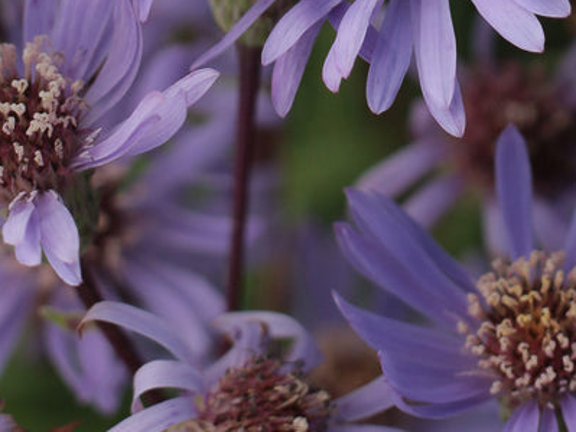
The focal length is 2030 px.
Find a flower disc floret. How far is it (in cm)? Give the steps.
Pixel: (540, 327)
Endpoints: (517, 405), (559, 253)
Span in the image = sqrt((559 - 517)^2 + (405 - 253)^2) = 158 px
Actual span ≈ 1.2 cm
Depth = focal length * actual span / span in the image = 2030 * 1.2 / 158 = 15.4 cm
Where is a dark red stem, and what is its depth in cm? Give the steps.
Pixel: (241, 166)
Endpoints: (233, 308), (250, 45)
Span in the image = sqrt((250 - 233)^2 + (308 - 45)^2) = 264 px
Actual span ≈ 2.0 cm
Depth = focal length * actual span / span in the image = 2030 * 2.0 / 264 = 15.4 cm
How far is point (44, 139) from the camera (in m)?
0.145
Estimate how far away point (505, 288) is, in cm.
15.5
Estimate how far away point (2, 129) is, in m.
0.146
